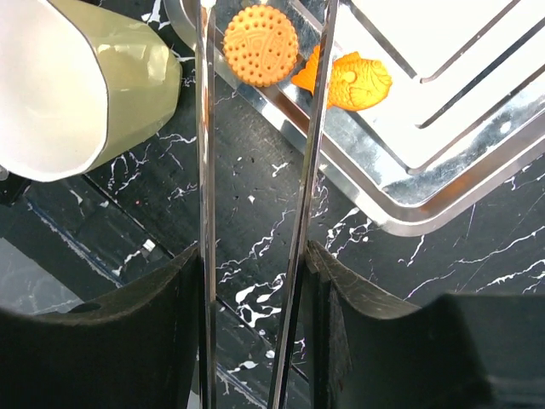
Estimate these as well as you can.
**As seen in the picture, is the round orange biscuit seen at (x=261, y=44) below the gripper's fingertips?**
no

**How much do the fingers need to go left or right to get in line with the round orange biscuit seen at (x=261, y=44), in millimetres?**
right: 3 millimeters

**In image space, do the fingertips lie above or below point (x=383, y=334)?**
above

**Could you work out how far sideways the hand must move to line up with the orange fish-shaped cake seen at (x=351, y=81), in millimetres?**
right: 59 millimeters

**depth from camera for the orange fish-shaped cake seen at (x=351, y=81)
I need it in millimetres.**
211 millimeters

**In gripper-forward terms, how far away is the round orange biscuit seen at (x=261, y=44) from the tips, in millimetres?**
131 millimeters

